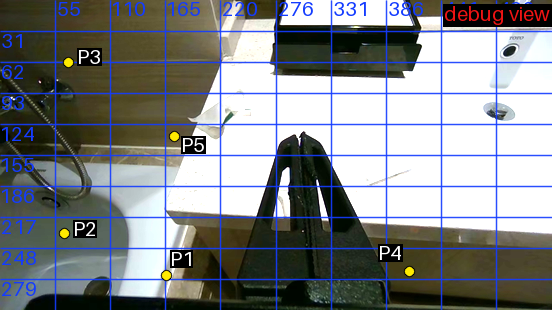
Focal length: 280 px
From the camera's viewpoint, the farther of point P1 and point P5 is point P5.
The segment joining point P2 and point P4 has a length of 90.9 cm.
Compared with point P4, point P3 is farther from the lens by 14.4 cm.
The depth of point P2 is 81.5 cm.
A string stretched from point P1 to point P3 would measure 44.6 cm.
